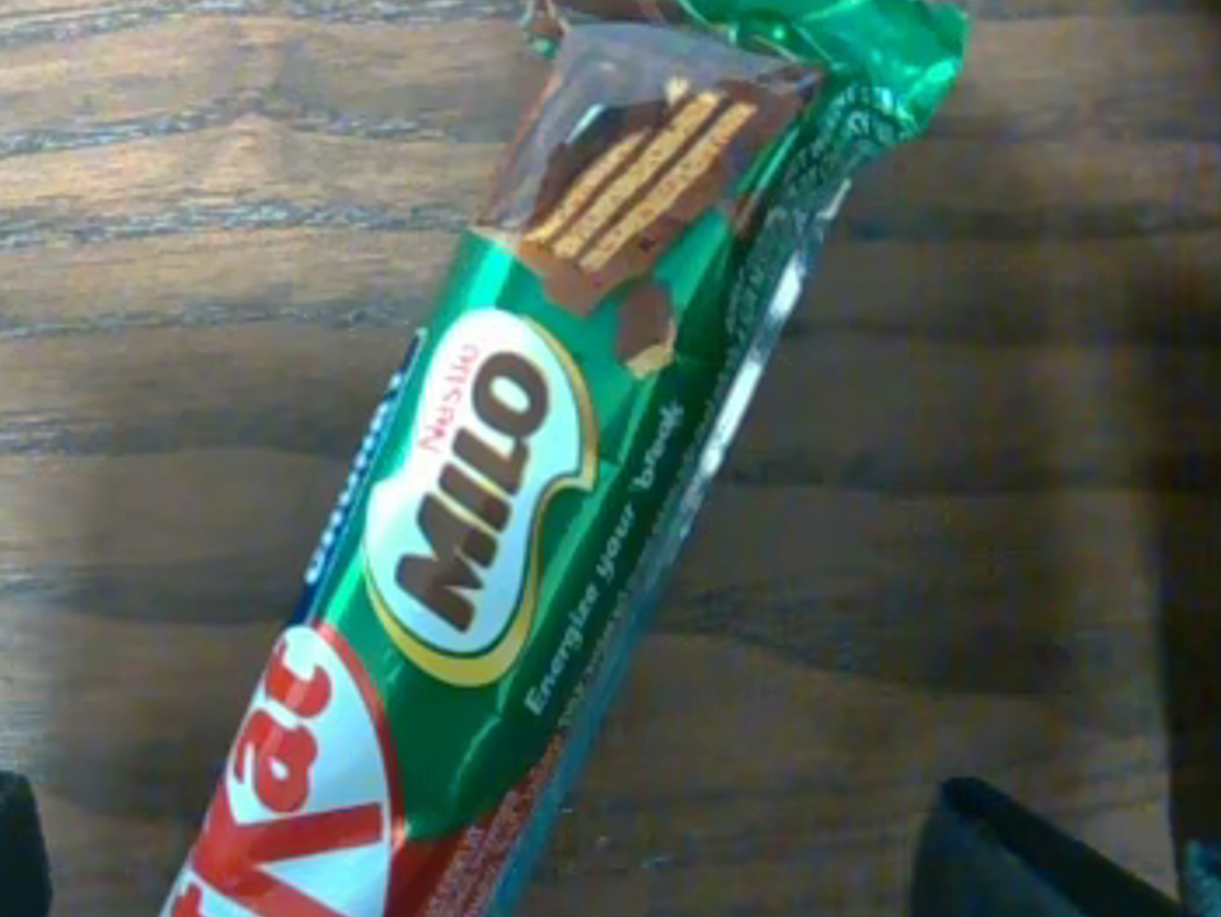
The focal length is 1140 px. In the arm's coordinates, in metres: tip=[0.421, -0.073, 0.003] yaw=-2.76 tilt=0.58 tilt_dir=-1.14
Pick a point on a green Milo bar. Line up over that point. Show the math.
Green Milo bar: at (751, 67)
Going straight down, the gripper lands at: (458, 837)
Gap right in the image ≈ 0.024 m
Gap up in the image ≈ 0.062 m
Image right, in the arm's axes = (cos(yaw), sin(yaw)) = (cos(-2.76), sin(-2.76)) = (-0.928, -0.372)
Image up, in the arm's axes = (-sin(yaw), cos(yaw)) = (0.372, -0.928)
Move = gap right × image right + gap up × image up = 0.024 × (-0.928, -0.372) + 0.062 × (0.372, -0.928) = (0.001, -0.066) m
New position = tip + move = (0.421, -0.073) + (0.001, -0.066) = (0.422, -0.139) m
Length of the move = √(0.001² + (-0.066)²) = 0.066 m
Already lined up (within 0.02 m)? 0.066 ≥ 0.02, so no
